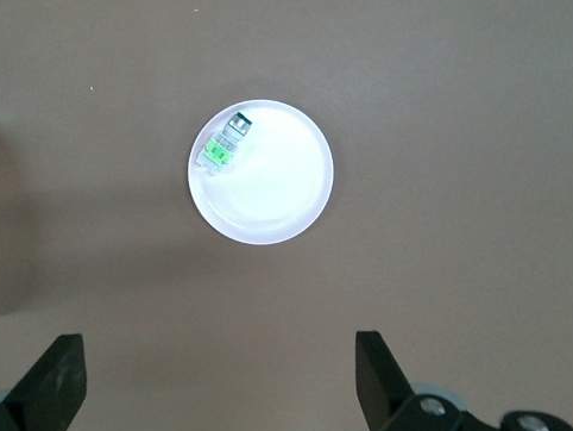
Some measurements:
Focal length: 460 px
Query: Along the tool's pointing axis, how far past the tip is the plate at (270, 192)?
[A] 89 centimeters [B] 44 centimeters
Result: B
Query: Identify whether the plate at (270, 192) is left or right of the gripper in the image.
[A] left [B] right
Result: B
